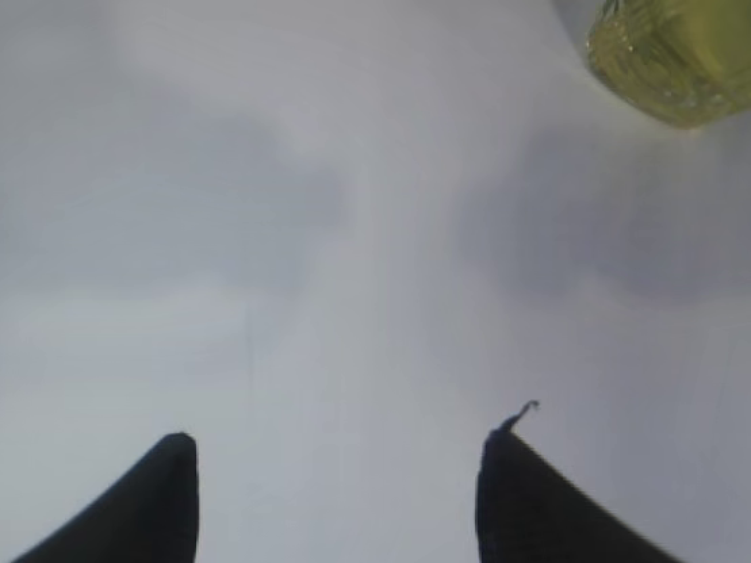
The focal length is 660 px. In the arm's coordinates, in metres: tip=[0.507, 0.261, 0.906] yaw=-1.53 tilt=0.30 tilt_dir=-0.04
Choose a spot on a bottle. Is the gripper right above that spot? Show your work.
Bottle: pixel (678, 57)
Spot straight below the gripper: (323, 361)
Offset right in the picture ≈ 0.112 m
Offset up in the picture ≈ 0.106 m
Picture right, in the arm's axes = (cos(yaw), sin(yaw)) = (cos(-1.53), sin(-1.53)) = (0.041, -0.999)
Picture up, in the arm's axes = (-sin(yaw), cos(yaw)) = (0.999, 0.041)
Move = offset right * picture right + offset up * picture up = 0.112 * (0.041, -0.999) + 0.106 * (0.999, 0.041) = (0.110, -0.108) m
Goal = tip + move = (0.507, 0.261) + (0.110, -0.108) = (0.617, 0.153) m
Distance to move = sqrt(0.110^2 + (-0.108)^2) = 0.154 m
Lined up (within 0.02 m)? 0.154 >= 0.02, so no
